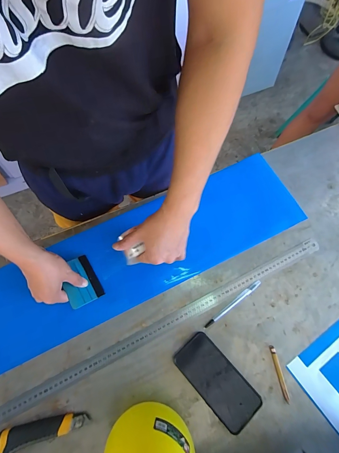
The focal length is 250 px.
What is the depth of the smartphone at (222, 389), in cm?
47.1
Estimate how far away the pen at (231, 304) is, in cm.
51.6
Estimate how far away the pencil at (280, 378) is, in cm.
47.9
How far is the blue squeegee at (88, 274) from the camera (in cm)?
51.4
